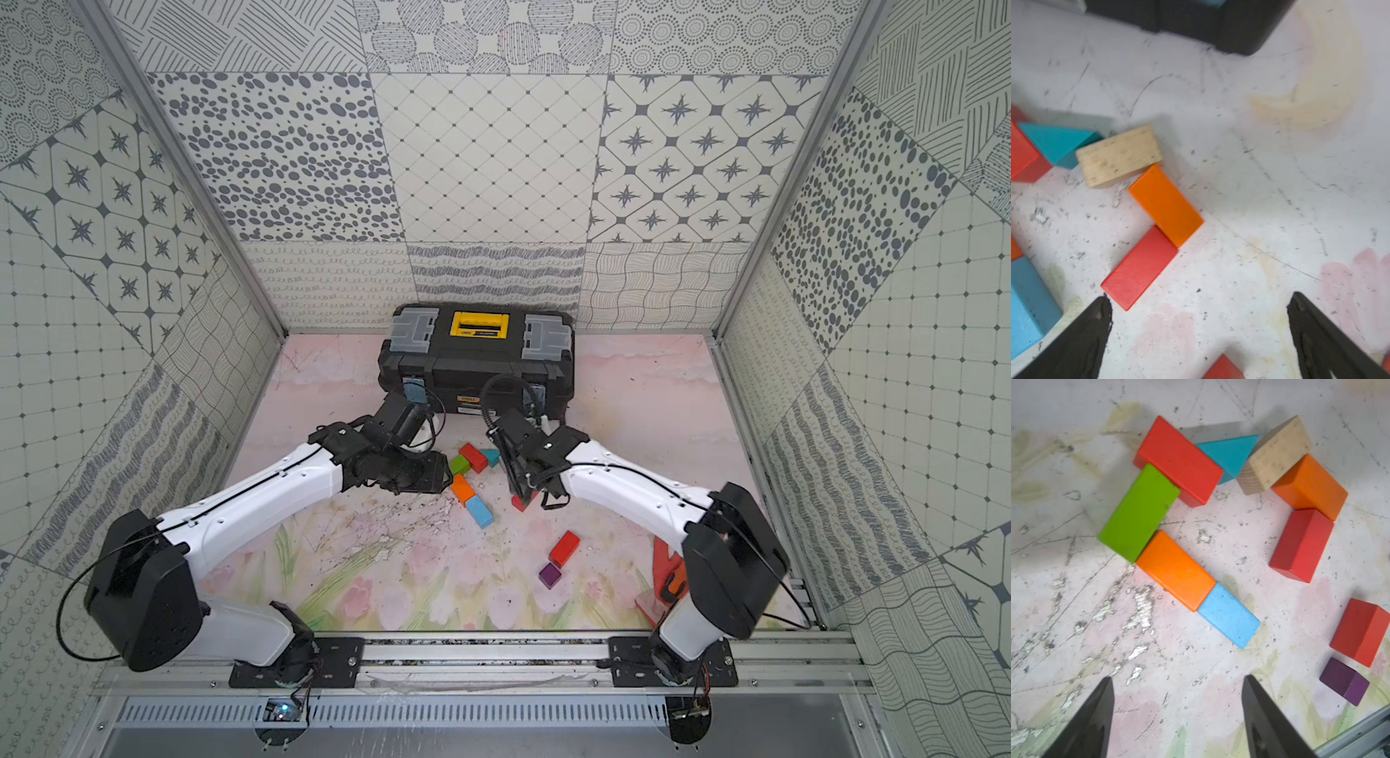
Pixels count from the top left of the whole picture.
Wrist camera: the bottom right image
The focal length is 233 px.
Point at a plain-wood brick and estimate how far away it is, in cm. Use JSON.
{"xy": [1275, 454], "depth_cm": 18.8}
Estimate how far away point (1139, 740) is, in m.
0.209
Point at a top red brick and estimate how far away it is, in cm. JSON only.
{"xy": [1179, 460], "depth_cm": 16.4}
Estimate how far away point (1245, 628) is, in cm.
19.7
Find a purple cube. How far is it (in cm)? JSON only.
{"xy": [1344, 680], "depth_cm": 25.1}
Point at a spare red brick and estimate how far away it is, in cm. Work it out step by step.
Pixel: (1361, 631)
Opposite edges: (1349, 657), (1373, 604)
Size in pixels = √((1373 − 1349)² + (657 − 604)²) = 58 px
True size ≈ 6.0 cm
Depth = focal length × true size ÷ size in pixels = 233 × 6.0 ÷ 58 = 24.1 cm
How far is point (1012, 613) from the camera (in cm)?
16.8
